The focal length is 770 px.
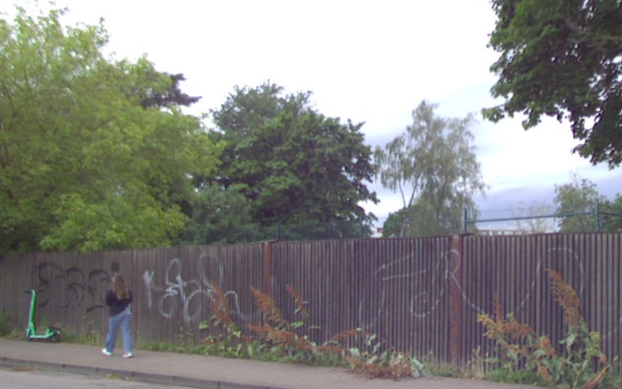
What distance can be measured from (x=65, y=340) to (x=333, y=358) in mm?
8216

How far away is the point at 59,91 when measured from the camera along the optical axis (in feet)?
59.7

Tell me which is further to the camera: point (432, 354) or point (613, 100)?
point (613, 100)

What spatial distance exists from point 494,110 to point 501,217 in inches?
98.0

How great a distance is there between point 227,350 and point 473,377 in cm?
491

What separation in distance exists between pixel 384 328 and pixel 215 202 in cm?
4626

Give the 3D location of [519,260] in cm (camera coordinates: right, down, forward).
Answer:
(299, 92, 1071)

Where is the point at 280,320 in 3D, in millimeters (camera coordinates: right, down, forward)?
(-491, 2048, 12812)

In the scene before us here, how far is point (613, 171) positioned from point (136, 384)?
524 inches

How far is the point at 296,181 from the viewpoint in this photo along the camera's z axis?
65.3m

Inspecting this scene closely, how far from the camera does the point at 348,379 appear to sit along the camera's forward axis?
10994mm

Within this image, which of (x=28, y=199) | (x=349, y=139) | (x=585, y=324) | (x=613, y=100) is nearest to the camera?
(x=585, y=324)

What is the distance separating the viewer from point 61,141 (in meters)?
19.2

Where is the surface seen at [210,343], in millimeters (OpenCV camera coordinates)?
(-1894, 2757, 14697)

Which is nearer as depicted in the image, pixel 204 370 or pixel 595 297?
pixel 595 297

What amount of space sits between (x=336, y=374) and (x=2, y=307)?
11.9 meters

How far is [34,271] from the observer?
758 inches

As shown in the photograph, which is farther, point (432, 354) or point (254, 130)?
point (254, 130)

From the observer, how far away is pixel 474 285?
1113 centimetres

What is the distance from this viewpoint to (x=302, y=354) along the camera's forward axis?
12.3m

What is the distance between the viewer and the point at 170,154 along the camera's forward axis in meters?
20.6

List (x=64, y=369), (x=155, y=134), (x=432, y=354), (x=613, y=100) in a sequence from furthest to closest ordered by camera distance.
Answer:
1. (x=155, y=134)
2. (x=613, y=100)
3. (x=64, y=369)
4. (x=432, y=354)

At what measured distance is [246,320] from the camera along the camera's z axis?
46.8ft
